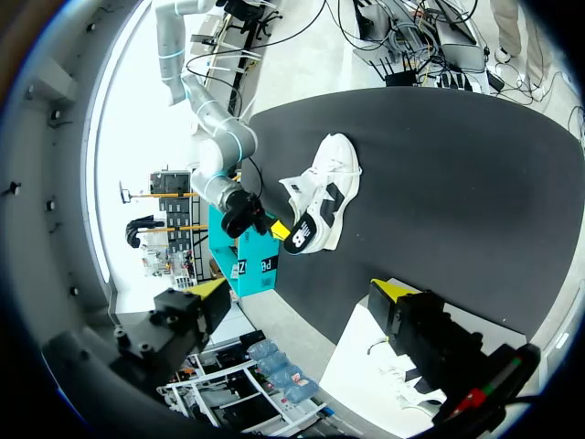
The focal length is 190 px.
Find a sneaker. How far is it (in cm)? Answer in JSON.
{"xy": [325, 187], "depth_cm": 40.7}
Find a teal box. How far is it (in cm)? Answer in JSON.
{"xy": [254, 258], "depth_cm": 62.3}
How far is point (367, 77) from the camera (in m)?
1.087
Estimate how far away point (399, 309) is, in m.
0.067
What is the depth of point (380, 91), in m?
0.340
